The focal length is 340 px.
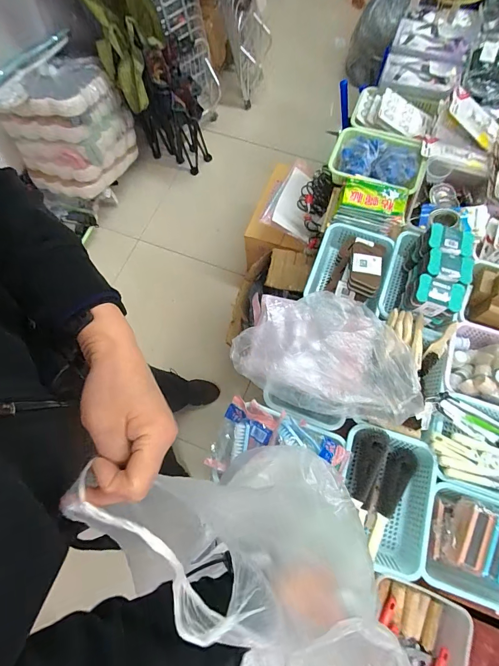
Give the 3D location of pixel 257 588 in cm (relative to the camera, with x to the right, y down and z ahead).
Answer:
(0.8, 25.8, 34.6)

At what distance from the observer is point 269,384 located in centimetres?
90.2

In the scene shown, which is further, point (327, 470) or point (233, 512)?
point (327, 470)

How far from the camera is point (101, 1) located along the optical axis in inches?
57.15

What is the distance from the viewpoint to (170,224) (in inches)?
75.08

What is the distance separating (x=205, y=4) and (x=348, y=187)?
1.509 meters

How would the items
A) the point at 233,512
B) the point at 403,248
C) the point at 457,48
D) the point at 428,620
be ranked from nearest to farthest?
the point at 233,512, the point at 428,620, the point at 403,248, the point at 457,48

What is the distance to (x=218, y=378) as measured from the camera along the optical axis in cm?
147.6

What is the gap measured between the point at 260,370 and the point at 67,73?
5.218ft

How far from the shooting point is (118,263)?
1.690m

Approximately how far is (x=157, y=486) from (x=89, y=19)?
1.950 m

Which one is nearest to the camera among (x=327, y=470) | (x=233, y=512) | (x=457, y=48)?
(x=233, y=512)

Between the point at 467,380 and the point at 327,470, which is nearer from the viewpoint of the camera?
the point at 327,470

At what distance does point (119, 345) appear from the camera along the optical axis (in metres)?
0.314

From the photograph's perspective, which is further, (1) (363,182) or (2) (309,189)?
(2) (309,189)

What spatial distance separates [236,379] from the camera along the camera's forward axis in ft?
4.827

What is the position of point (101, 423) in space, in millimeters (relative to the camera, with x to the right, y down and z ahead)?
(-120, 73, 278)

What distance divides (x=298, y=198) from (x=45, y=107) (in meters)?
1.115

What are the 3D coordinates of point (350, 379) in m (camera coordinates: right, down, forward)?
(0.247, 0.113, 0.836)

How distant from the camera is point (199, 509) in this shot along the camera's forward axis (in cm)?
61.6

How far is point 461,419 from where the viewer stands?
35.17 inches

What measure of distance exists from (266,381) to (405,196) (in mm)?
766

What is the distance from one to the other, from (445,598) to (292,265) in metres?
1.037
